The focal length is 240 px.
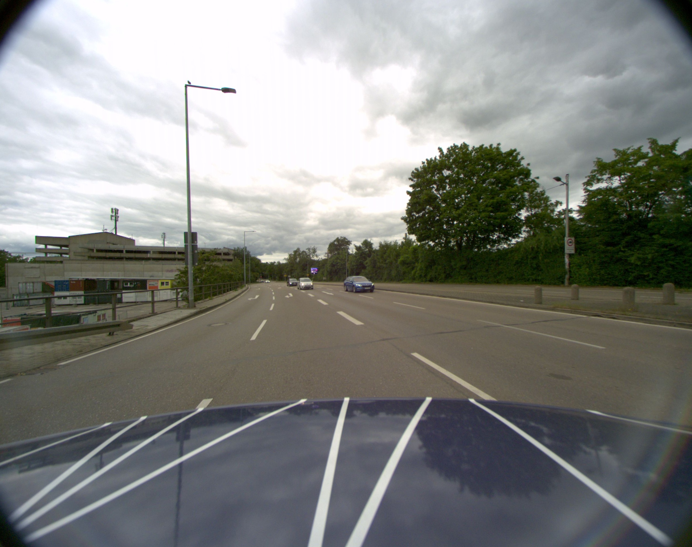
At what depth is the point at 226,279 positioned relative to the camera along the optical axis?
31040mm

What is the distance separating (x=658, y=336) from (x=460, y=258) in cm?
2392

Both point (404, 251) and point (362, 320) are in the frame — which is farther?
point (404, 251)

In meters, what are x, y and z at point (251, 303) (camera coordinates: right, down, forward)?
(-6.58, 1.86, 16.62)

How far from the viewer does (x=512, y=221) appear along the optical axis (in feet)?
71.5

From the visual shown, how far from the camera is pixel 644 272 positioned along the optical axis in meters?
14.8

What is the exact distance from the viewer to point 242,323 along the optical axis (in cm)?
927

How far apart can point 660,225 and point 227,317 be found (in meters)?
24.5

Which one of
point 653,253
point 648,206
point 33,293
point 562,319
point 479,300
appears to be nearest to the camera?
point 562,319

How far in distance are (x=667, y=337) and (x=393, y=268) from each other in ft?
116

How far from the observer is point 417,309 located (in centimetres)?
1085

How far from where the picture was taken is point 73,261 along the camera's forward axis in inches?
3072

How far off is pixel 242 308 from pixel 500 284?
22.9m

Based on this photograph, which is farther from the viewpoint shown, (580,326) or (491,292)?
(491,292)

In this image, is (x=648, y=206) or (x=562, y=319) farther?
(x=648, y=206)

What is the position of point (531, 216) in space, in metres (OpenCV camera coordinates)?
(16.61, -5.39, 21.96)

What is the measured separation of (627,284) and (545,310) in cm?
1419

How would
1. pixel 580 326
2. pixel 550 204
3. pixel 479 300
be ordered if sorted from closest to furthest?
pixel 580 326
pixel 479 300
pixel 550 204

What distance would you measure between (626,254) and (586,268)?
2.22 m

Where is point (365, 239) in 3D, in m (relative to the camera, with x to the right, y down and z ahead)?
(4.29, -8.60, 56.36)

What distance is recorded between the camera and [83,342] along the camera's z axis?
19.3ft

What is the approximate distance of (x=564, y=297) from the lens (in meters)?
13.4

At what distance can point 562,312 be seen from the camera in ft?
27.7
